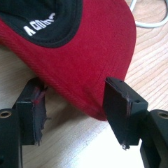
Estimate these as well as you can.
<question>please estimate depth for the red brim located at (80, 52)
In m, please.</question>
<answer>0.162m</answer>
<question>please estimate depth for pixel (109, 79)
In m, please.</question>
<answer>0.102m</answer>
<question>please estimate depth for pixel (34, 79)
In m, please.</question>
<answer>0.097m</answer>
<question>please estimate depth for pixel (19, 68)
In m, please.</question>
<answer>0.142m</answer>
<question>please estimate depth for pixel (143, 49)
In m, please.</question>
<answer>0.212m</answer>
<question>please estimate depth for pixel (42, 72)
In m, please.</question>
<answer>0.087m</answer>
